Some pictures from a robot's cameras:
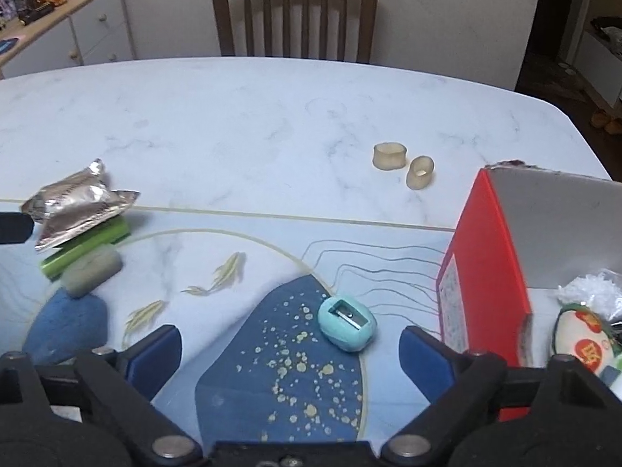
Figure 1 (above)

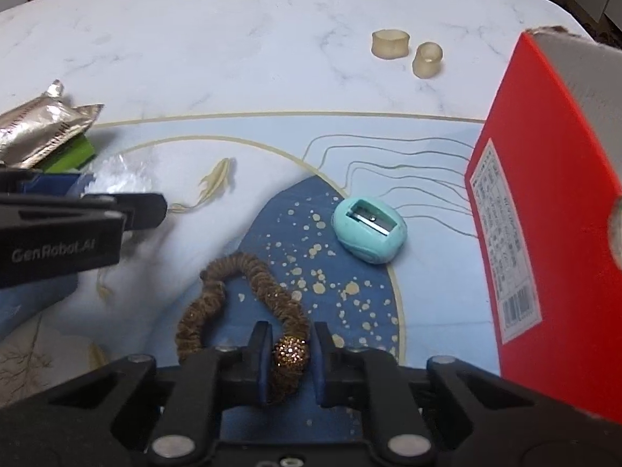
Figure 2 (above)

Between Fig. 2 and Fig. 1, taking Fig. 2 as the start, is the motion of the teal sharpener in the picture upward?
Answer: No
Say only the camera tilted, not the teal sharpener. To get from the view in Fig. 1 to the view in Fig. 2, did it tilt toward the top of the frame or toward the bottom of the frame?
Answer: Toward the bottom of the frame
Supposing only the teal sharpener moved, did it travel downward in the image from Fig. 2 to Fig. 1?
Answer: Yes
